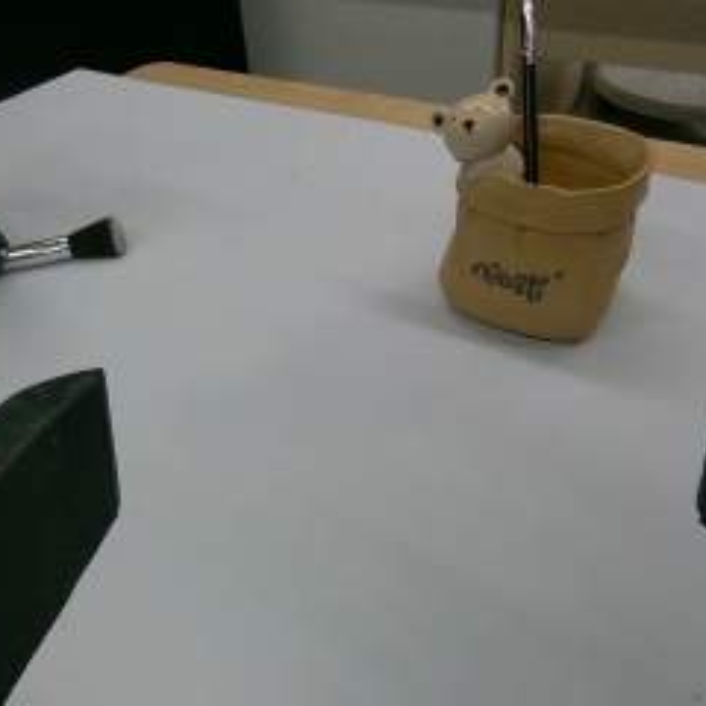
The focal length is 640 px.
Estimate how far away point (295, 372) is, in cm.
28.8
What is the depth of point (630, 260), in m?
0.330
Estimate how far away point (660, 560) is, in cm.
20.6
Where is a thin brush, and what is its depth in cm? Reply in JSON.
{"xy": [95, 242], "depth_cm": 36.3}
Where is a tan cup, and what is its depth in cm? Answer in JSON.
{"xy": [539, 248], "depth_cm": 25.6}
